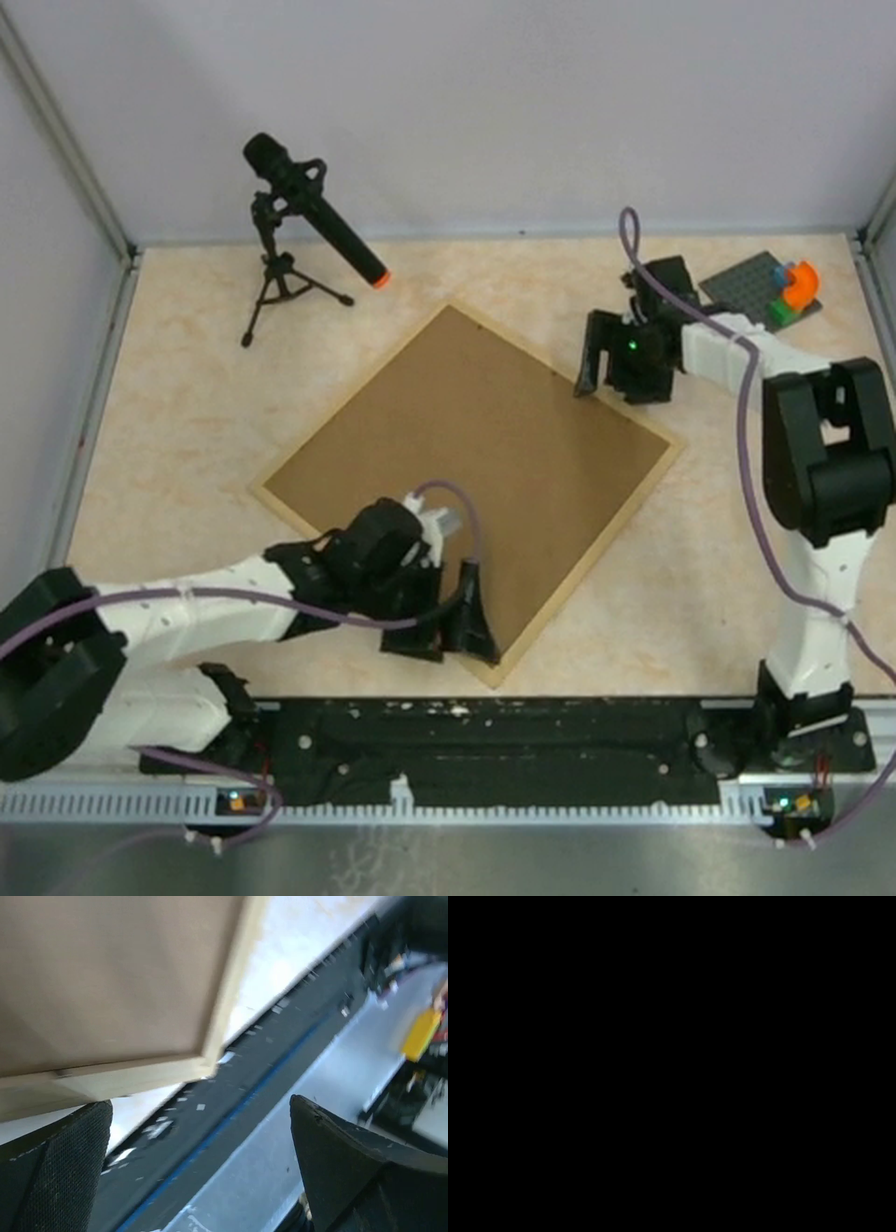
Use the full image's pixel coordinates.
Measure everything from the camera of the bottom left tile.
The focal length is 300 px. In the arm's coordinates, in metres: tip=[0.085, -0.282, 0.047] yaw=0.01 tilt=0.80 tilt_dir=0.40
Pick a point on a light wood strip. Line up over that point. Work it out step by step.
Light wood strip: at (131, 1079)
Spot straight below the gripper: (158, 1073)
Error right in the image: about -0.017 m
Error up in the image: about 0.004 m
Image right, in the arm's axes = (cos(yaw), sin(yaw)) = (cos(0.01), sin(0.01)) = (1.000, 0.010)
Image up, in the arm's axes = (-sin(yaw), cos(yaw)) = (-0.010, 1.000)
Move = error right * image right + error up * image up = -0.017 * (1.000, 0.010) + 0.004 * (-0.010, 1.000) = (-0.017, 0.004) m
Goal = tip + move = (0.085, -0.282) + (-0.017, 0.004) = (0.068, -0.278) m
Distance to move = sqrt((-0.017)^2 + 0.004^2) = 0.017 m
Lined up to begin with (within 0.02 m)? 0.017 < 0.02, so yes
